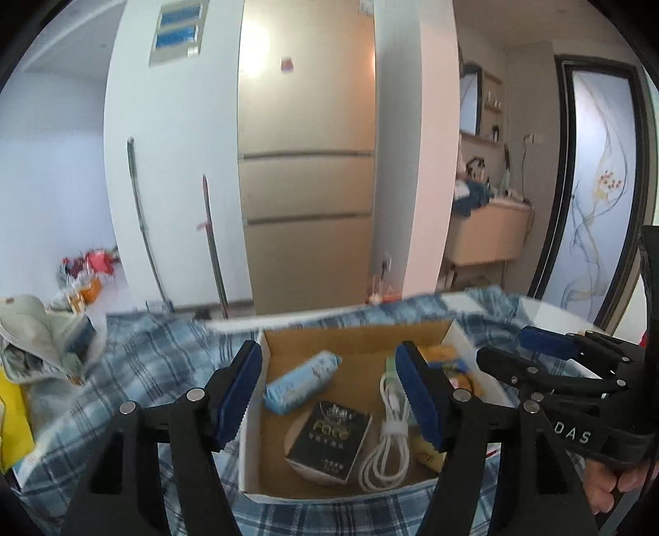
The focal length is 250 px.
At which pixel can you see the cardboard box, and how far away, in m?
[354, 349], 0.295 m

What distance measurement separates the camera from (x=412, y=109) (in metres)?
0.972

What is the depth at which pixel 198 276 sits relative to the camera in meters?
1.457

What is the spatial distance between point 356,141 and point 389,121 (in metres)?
0.551

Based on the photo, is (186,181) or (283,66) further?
(186,181)

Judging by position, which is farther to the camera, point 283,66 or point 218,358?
point 283,66

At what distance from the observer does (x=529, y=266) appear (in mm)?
1539

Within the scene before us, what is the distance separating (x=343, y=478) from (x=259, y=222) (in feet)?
2.952

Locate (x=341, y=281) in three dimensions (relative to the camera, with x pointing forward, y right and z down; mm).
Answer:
(1121, 52, 15)

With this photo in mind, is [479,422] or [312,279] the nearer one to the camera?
[479,422]

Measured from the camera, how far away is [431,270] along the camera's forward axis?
1.335m

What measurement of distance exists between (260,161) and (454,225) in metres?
1.069

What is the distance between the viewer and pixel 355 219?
0.997m

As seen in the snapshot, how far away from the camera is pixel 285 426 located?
0.685 feet

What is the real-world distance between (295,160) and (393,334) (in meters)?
0.760

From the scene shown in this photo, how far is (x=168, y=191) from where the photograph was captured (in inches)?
46.21

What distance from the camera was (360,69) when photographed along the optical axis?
71.4 centimetres

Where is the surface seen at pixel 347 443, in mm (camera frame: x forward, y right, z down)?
(162, 14, 124)
